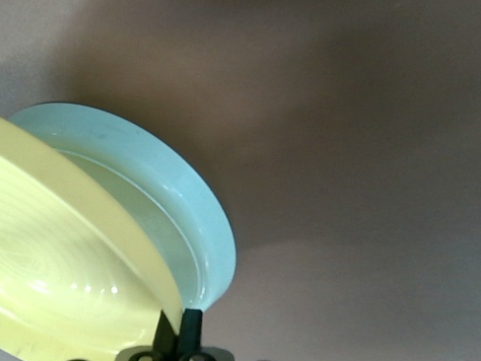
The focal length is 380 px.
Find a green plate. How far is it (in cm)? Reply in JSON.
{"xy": [187, 222], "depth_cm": 19.6}
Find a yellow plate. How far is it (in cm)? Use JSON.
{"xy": [0, 252], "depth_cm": 18.5}
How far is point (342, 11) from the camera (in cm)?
13.6
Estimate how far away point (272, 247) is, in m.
0.217
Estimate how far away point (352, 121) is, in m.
0.159
